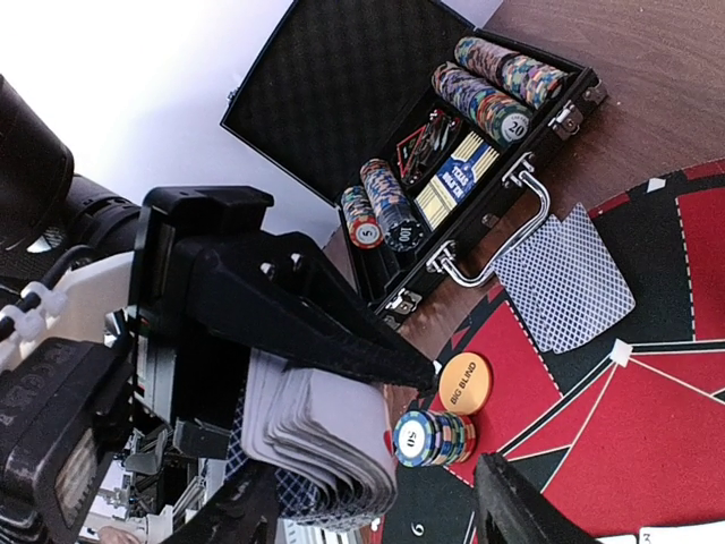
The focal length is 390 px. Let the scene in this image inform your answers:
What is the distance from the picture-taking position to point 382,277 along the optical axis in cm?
40.0

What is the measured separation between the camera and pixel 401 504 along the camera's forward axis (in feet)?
0.905

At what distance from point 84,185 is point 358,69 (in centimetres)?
37.7

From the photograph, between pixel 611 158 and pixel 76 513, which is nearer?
pixel 76 513

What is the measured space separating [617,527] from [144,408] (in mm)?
235

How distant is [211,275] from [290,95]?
43.0 centimetres

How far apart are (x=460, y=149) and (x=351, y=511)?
32.3 centimetres

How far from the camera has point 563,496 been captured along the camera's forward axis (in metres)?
0.176

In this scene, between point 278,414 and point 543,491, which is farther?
point 543,491

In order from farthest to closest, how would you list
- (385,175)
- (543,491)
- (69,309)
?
1. (385,175)
2. (543,491)
3. (69,309)

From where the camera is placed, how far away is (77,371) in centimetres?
6.8

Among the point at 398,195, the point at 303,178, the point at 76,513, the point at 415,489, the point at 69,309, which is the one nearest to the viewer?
the point at 76,513

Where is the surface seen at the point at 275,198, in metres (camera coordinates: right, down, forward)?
(-0.149, -0.113, 0.606)

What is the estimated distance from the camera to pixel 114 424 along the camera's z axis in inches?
2.90

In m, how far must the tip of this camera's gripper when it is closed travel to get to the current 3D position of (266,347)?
0.047

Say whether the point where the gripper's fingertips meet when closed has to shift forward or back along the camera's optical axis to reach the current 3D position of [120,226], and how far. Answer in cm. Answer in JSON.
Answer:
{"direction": "forward", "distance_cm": 4.1}

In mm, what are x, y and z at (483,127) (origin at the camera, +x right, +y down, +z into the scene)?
(100, -123, 310)

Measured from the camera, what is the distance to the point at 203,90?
1.544 feet

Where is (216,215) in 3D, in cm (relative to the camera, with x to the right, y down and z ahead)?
(-4.9, -1.7, 11.9)

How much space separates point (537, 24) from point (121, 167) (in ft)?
1.991

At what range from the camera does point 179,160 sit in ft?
1.727

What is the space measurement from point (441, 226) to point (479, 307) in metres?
0.072

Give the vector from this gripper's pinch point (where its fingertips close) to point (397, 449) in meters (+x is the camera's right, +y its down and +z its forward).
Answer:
(0.019, 0.075, 0.163)

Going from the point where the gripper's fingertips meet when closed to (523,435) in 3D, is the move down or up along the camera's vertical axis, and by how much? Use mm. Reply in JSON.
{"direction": "down", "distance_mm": 52}

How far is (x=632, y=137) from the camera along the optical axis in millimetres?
216

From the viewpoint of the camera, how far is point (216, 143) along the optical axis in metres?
0.525

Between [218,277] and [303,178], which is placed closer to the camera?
[218,277]
